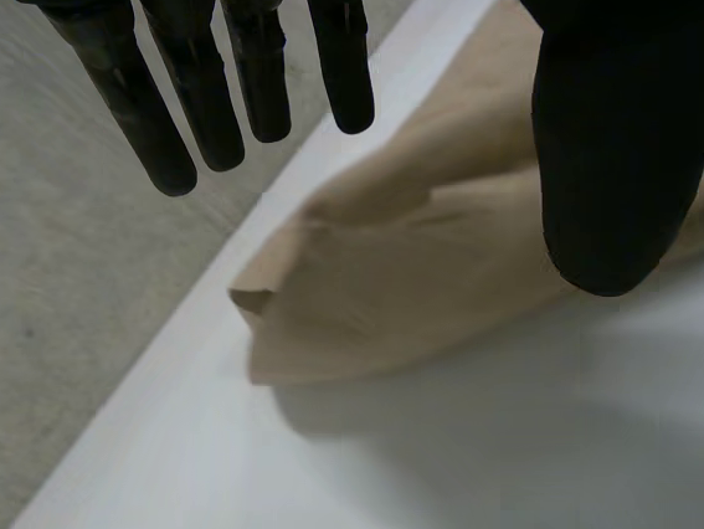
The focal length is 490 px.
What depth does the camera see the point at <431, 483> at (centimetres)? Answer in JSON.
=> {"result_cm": 14.6}
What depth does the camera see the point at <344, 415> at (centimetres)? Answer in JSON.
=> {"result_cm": 19.4}
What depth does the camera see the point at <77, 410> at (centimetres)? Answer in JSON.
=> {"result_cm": 48.2}
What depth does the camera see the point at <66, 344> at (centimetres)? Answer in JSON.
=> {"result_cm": 47.9}
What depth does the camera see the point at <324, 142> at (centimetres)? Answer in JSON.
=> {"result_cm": 53.0}
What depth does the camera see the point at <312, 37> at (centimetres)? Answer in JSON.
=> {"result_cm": 63.0}
